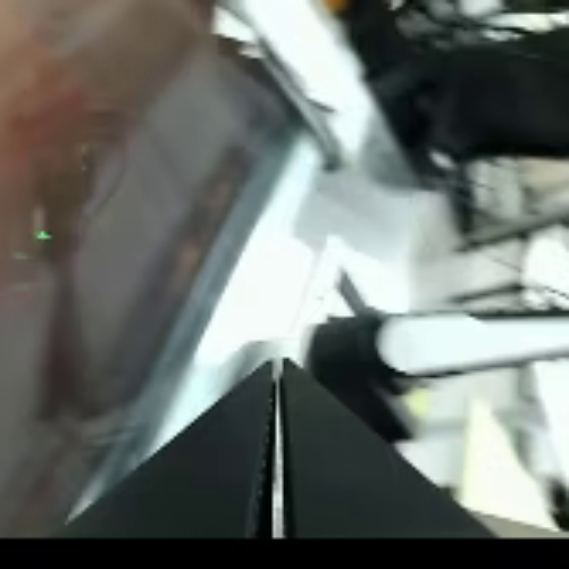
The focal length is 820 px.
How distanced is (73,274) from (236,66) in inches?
15.20

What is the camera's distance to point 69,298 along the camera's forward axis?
0.608 m

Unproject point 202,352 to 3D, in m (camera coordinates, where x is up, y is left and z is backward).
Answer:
(-0.060, 0.072, -0.723)

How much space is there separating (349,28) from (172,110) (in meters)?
1.506

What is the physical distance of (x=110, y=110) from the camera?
0.698 meters

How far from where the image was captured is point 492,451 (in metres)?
1.132

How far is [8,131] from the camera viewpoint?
0.591 m

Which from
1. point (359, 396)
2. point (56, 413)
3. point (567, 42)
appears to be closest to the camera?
point (56, 413)

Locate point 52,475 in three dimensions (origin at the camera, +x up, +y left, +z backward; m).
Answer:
(-0.130, 0.158, -0.558)

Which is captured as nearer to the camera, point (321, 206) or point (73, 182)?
point (73, 182)

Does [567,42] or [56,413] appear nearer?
[56,413]

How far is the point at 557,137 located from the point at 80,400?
1.649m

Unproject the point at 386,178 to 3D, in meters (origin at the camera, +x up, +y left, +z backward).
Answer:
(0.154, -0.149, -1.191)

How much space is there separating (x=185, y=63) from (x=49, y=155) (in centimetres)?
24.4

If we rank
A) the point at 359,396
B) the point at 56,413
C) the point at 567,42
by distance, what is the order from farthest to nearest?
the point at 567,42 > the point at 359,396 > the point at 56,413

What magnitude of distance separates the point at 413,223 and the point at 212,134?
0.496 meters

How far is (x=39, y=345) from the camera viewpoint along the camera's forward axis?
57.1 cm

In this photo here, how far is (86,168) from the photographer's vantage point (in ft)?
2.148

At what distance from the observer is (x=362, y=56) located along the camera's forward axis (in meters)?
2.176

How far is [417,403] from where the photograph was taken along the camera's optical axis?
0.844m

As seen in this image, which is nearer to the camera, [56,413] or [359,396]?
[56,413]

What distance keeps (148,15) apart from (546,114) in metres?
1.379

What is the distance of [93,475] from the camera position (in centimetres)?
59.0
